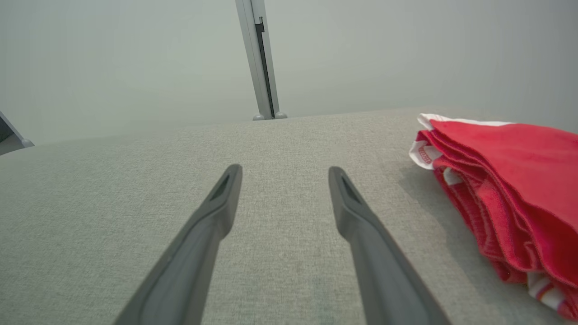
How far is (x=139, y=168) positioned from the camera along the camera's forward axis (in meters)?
0.300

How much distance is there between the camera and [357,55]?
58.0 cm

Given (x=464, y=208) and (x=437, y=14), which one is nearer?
(x=464, y=208)

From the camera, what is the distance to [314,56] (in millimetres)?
590

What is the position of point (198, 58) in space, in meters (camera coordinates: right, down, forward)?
(-0.242, -0.278, 0.606)

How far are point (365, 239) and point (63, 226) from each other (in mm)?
310

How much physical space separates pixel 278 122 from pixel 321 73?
30.4 centimetres

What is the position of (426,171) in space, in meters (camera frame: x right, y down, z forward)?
(0.149, 0.013, 0.234)

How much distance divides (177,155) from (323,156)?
208 millimetres

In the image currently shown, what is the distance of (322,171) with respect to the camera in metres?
0.249

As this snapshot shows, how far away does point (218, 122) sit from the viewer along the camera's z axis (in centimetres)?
71.4

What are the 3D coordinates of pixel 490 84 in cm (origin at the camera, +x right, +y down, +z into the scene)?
(56.0, -20.4, 58.5)

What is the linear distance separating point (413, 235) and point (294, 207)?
103 mm

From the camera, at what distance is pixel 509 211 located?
12.1cm

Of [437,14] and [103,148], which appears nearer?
[103,148]

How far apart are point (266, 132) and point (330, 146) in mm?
109

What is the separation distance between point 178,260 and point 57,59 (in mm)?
926

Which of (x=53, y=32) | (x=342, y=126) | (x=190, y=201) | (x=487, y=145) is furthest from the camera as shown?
(x=53, y=32)

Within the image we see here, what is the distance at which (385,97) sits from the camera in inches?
25.08

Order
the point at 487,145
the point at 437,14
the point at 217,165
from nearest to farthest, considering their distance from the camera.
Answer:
the point at 487,145 < the point at 217,165 < the point at 437,14

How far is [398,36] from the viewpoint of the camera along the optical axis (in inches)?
21.45

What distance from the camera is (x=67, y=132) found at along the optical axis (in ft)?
2.611

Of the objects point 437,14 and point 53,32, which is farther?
point 53,32
